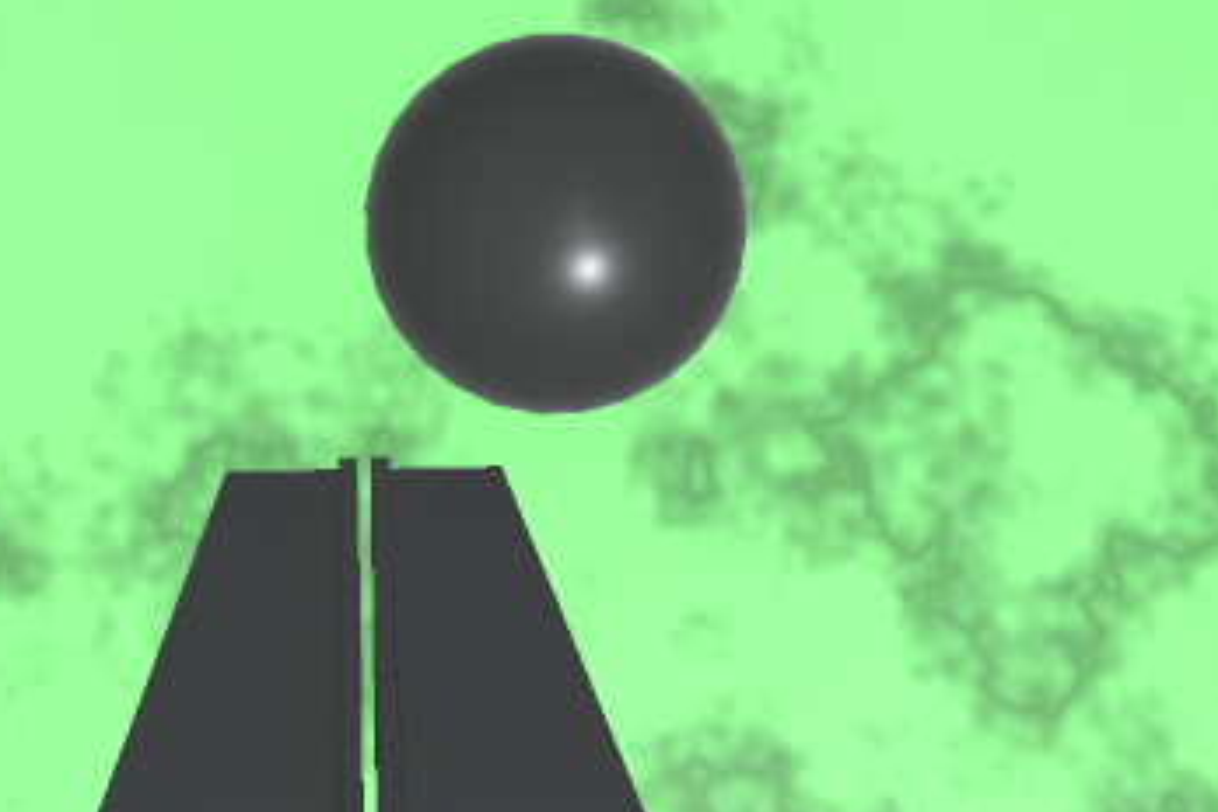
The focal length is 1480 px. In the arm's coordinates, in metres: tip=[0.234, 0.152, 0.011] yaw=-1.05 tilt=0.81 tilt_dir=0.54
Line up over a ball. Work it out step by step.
Ball: pixel (554, 222)
Where the gripper would land if lowered vertically: (381, 533)
Offset right in the image ≈ 0.016 m
Offset up in the image ≈ 0.029 m
Image right, in the arm's axes = (cos(yaw), sin(yaw)) = (cos(-1.05), sin(-1.05)) = (0.498, -0.867)
Image up, in the arm's axes = (-sin(yaw), cos(yaw)) = (0.867, 0.498)
Move = offset right * image right + offset up * image up = 0.016 * (0.498, -0.867) + 0.029 * (0.867, 0.498) = (0.033, 0.001) m
Goal = tip + move = (0.234, 0.152) + (0.033, 0.001) = (0.267, 0.153) m
Distance to move = sqrt(0.033^2 + 0.001^2) = 0.033 m
Already lined up (within 0.02 m)? 0.033 >= 0.02, so no
